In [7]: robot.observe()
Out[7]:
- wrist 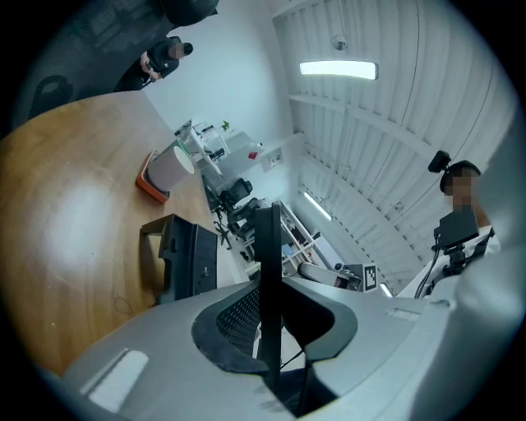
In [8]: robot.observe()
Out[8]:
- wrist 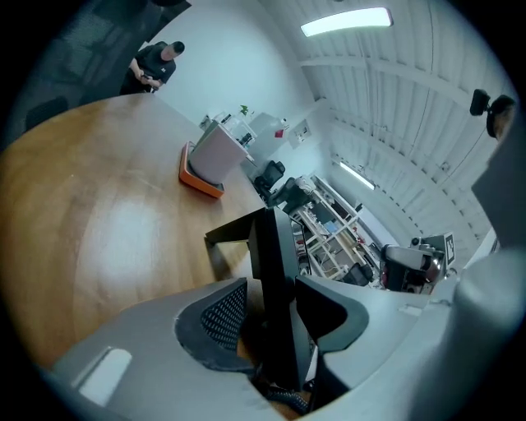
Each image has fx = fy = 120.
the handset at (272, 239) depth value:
0.11 m
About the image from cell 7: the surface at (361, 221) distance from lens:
2.38 m
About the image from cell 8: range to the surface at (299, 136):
2.38 m
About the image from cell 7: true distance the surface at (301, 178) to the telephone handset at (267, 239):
3.97 m
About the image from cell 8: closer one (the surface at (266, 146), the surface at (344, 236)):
the surface at (266, 146)
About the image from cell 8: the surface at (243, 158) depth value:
0.22 m
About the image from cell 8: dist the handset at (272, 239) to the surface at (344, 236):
3.17 m
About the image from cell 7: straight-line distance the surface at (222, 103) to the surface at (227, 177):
1.26 m
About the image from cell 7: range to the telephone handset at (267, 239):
0.10 m
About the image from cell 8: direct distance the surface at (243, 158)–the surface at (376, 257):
3.64 m
